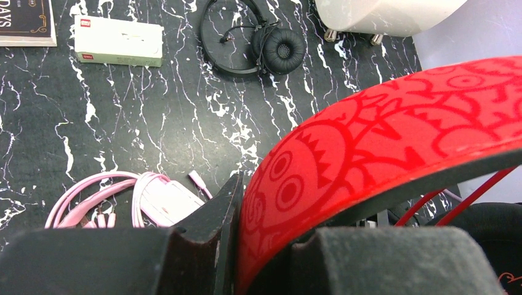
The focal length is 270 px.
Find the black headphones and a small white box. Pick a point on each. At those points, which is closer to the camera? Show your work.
Black headphones: pixel (276, 43), depth ≈ 42.4 cm
Small white box: pixel (113, 41), depth ≈ 36.9 cm
Compare the depths: 36.9 < 42.4
Closer: small white box
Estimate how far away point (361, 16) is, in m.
0.434
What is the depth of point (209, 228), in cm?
7.9
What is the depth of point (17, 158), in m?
0.338
